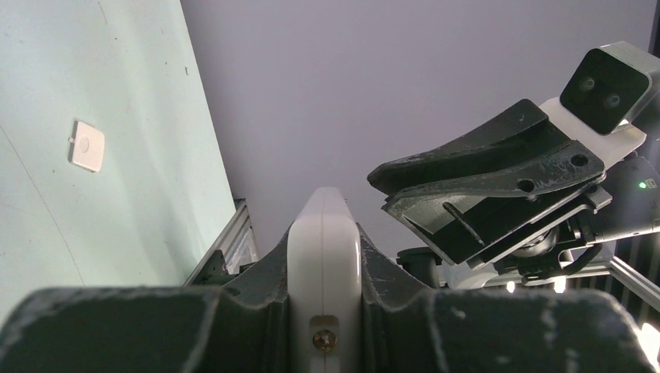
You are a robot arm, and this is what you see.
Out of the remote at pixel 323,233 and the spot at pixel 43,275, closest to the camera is the remote at pixel 323,233.
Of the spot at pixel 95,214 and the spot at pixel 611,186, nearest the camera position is the spot at pixel 611,186.
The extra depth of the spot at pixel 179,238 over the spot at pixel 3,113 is two hundred forty-five millimetres.
